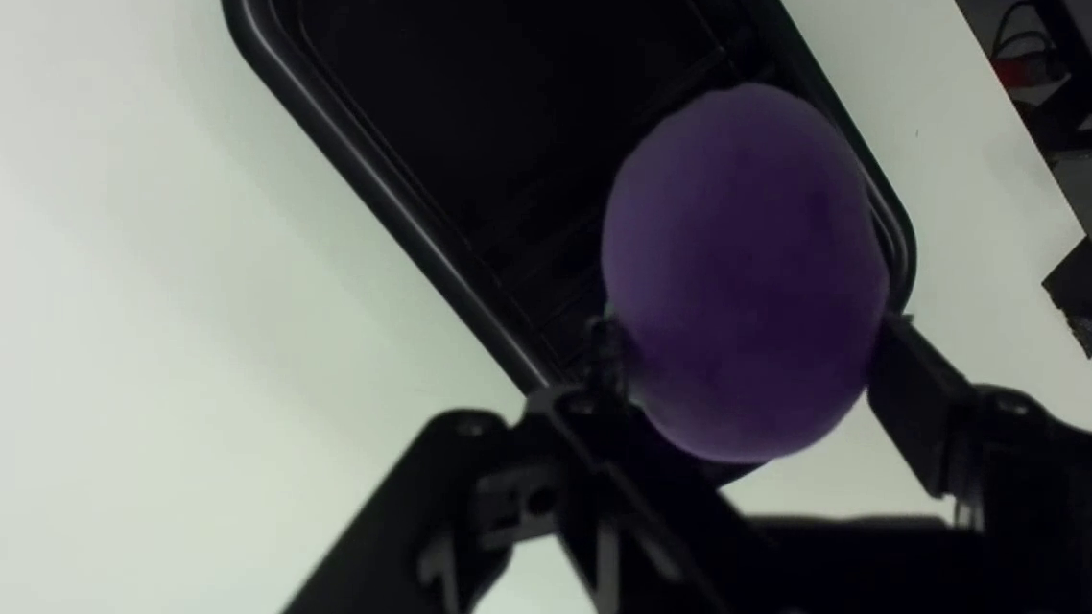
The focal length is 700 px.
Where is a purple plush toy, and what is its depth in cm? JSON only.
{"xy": [744, 259], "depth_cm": 15.0}
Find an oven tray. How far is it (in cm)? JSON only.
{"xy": [490, 68], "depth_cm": 24.2}
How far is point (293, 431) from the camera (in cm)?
24.1
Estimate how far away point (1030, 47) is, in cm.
31.2
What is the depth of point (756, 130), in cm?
15.4
